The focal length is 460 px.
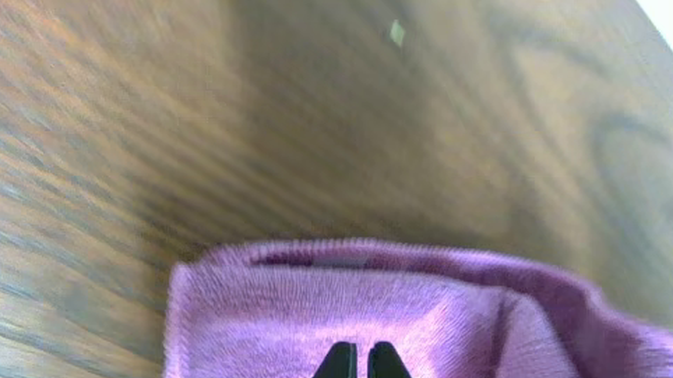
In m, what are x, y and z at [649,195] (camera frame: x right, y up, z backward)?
(0.204, -0.004, -0.283)

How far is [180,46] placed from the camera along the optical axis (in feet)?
0.483

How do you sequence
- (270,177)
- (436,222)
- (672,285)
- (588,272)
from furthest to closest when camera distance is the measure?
(672,285)
(588,272)
(436,222)
(270,177)

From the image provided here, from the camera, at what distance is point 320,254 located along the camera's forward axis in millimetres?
166

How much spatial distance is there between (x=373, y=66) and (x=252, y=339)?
112mm

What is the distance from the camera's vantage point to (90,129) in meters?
0.135

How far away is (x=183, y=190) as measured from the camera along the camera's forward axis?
0.481 feet

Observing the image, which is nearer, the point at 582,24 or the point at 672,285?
the point at 582,24

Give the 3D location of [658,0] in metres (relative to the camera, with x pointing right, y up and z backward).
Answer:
(0.211, 0.124, -0.288)

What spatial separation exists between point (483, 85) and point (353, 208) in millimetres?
91

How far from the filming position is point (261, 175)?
15.9cm

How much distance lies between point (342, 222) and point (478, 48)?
0.108 meters

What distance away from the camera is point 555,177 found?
236 millimetres

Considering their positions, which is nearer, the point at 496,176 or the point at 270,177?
the point at 270,177

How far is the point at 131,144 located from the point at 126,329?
0.183ft

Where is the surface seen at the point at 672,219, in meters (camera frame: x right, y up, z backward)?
(0.231, -0.021, -0.298)

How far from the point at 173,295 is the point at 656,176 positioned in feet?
0.996

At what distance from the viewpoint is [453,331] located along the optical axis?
0.172 m

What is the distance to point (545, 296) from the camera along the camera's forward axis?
19.5cm

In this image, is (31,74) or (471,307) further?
(471,307)

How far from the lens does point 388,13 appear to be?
7.35 inches

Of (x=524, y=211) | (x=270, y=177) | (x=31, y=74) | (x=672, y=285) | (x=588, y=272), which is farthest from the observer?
(x=672, y=285)

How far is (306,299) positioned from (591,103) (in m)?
0.204
